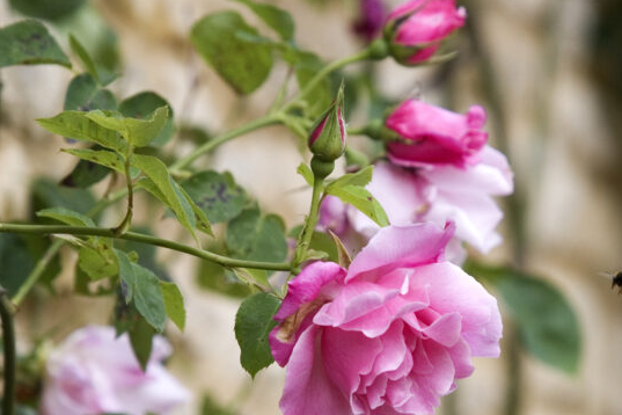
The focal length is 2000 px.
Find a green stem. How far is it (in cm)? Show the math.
Location: (272, 118)
Opposite edges: (170, 172), (367, 49)
Apparent span = √((367 − 170)² + (172 − 49)²) = 232 px
Actual span ≈ 7.9 cm
Distance from the camera = focal length × actual span ÷ apparent span = 2000 × 7.9 ÷ 232 = 68.1 cm
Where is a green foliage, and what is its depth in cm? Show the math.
Location: (539, 315)
Opposite edges: (488, 267), (577, 366)
Apparent span = √((577 − 488)² + (366 − 267)²) = 133 px
Actual span ≈ 5.7 cm
Distance from the camera = focal length × actual span ÷ apparent span = 2000 × 5.7 ÷ 133 = 85.7 cm
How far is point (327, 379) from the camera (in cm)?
59.9
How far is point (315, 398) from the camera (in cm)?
59.8
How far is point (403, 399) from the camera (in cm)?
59.3
